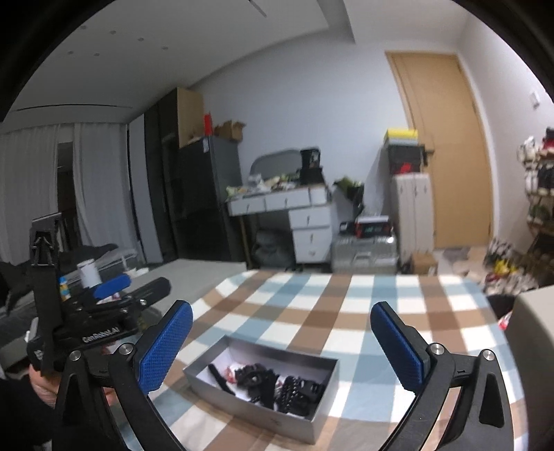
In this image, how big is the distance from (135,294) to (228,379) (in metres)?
0.208

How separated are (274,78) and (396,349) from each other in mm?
2631

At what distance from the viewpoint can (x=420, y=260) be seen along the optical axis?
1204mm

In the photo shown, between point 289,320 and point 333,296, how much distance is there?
13.5 centimetres

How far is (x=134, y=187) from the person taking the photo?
254.2cm

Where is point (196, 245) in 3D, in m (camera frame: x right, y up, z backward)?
(-0.966, -0.049, -2.267)

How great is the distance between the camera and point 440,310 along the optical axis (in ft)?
1.084

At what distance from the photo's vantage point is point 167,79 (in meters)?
1.832

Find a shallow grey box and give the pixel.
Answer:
(319, 402)

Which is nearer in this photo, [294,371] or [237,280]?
[294,371]

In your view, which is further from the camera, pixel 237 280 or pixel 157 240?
pixel 157 240

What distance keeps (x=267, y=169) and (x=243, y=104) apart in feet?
3.012

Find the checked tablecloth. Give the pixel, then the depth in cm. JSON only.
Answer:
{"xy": [329, 305], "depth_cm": 46.3}

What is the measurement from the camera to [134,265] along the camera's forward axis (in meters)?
1.437

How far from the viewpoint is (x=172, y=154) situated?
2.177 meters

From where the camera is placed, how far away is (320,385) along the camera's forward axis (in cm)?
22.1

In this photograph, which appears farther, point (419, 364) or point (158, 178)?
point (158, 178)

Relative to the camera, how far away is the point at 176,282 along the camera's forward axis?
0.608 m

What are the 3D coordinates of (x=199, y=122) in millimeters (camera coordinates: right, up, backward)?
(-1071, 1527, -2306)
